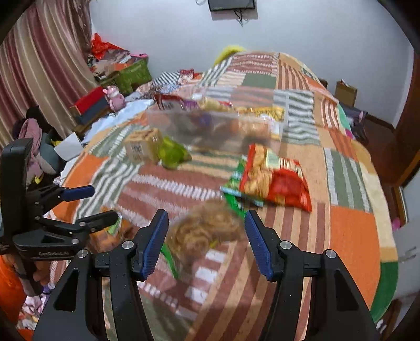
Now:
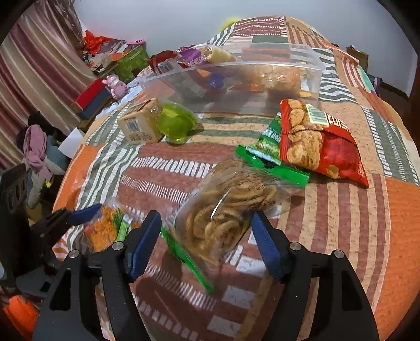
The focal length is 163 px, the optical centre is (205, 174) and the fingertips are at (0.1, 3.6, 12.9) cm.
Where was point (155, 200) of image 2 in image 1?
[152, 209]
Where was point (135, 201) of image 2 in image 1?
[135, 207]
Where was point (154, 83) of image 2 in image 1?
[158, 116]
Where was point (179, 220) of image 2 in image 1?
[170, 227]
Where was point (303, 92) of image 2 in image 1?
[274, 135]
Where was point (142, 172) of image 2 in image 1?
[141, 186]
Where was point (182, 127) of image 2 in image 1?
[176, 157]
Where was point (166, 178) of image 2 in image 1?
[161, 194]
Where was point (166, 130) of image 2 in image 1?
[163, 156]
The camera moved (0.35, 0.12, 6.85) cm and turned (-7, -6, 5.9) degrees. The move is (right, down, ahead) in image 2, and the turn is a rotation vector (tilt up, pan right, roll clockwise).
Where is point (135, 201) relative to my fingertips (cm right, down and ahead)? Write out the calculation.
Same point in image 1: (135, 207)
Lens distortion: small
With the camera's turn undone = (135, 207) rotated by (7, 6, -5.9) degrees = (158, 192)
Disparity in x = 158 − 135 = 23 px
Pixels from centre = 158 − 205 = -47 px
Depth = (focal length × move right − pixels from centre × move ahead) ÷ disparity = (163 × 0.35 − (-47) × 6.85) ÷ 23 = (57.05 − (-321.95)) ÷ 23 = 379 ÷ 23 = 16.5 cm
Right of the camera ≈ -7.6 cm
Down from the camera ≈ 2.9 cm
From the fingertips = (right, down, depth) − fingertips = (-7.6, 2.9, 16.5) − (0.1, 3.6, 12.9) = (-7.7, -0.7, 3.6) cm
Is that point where the fingertips would close? no
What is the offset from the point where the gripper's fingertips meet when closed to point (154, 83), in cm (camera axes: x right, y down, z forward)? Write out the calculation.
Same point in image 1: (158, 116)
Lens distortion: too large to triangulate
Depth by eye ≈ 21.5 cm
Right of the camera ≈ -7.8 cm
Down from the camera ≈ -14.1 cm
From the fingertips = (right, down, depth) − fingertips = (-7.8, -14.1, 21.5) − (0.1, 3.6, 12.9) = (-7.9, -17.7, 8.6) cm
Is that point where the fingertips would close? no
